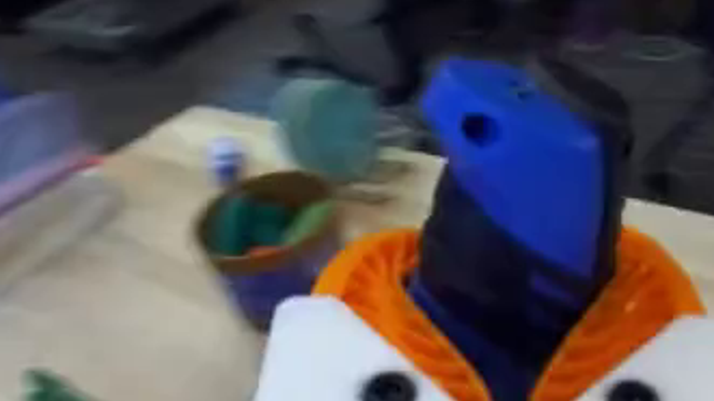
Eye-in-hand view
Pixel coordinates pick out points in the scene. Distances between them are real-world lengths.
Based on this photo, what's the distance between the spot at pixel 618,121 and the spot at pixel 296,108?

That's roughly 0.761 m.

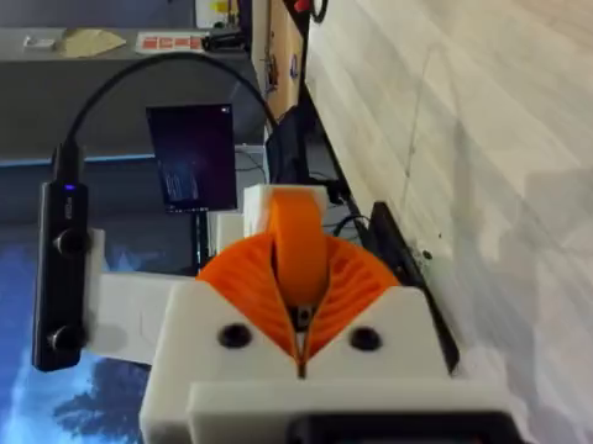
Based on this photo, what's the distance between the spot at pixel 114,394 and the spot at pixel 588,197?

That's roughly 2.336 m.

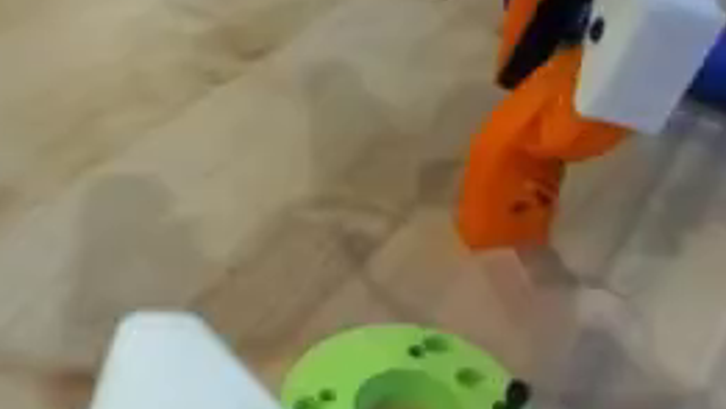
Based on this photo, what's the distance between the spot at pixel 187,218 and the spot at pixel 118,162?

That's roughly 0.053 m.

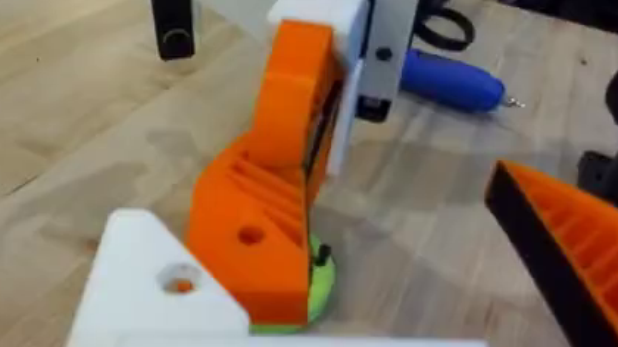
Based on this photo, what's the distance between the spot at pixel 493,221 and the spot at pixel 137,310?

That's roughly 0.403 m.

